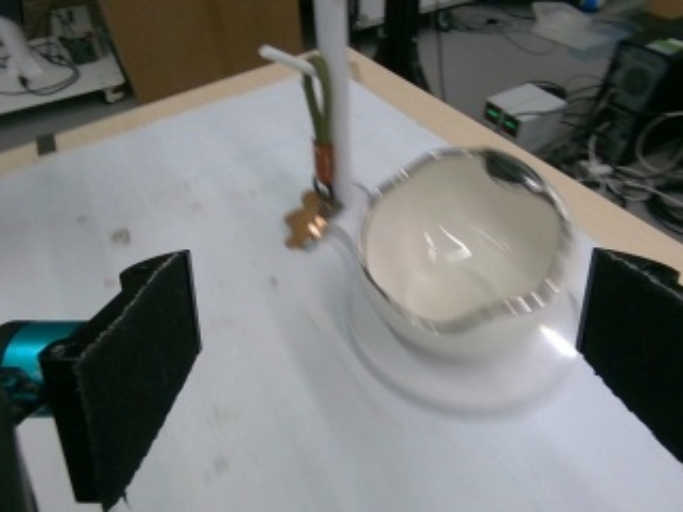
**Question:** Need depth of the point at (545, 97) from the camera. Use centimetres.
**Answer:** 151.0 centimetres.

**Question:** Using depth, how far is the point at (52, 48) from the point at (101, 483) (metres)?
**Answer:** 2.601 metres.

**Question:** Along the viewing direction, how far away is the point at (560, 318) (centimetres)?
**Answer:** 32.7 centimetres.

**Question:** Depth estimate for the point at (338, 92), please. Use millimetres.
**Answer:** 335 millimetres.

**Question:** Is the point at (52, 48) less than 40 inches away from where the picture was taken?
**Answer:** No.

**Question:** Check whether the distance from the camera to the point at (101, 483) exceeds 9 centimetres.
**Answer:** No.

